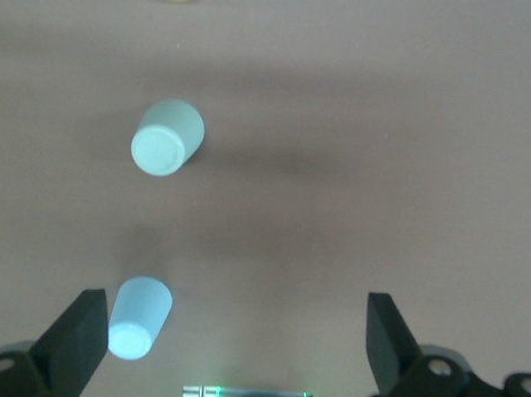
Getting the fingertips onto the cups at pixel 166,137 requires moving 0.093 m to the left, 0.031 m up and 0.292 m forward.
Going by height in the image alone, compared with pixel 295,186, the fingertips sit lower.
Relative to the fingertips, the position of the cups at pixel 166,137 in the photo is higher.
